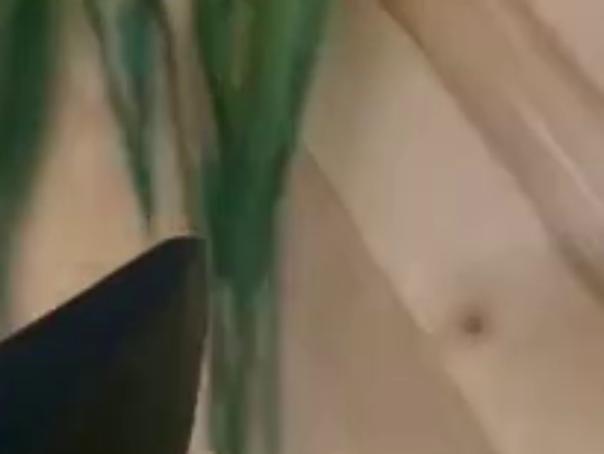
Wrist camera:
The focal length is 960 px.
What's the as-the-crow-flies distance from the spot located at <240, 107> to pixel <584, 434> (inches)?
3.8 inches.

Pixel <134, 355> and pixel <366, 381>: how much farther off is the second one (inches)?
4.6 inches.

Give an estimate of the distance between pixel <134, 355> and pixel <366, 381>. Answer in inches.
4.8 inches.

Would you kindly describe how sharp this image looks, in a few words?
Quite blurry, with little fine detail

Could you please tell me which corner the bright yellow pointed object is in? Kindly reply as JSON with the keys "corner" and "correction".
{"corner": "lower left", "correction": "The pointed object is black or very dark, not bright yellow."}

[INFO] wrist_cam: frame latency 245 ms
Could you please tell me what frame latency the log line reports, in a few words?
245 ms

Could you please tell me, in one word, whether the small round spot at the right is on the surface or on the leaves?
Surface

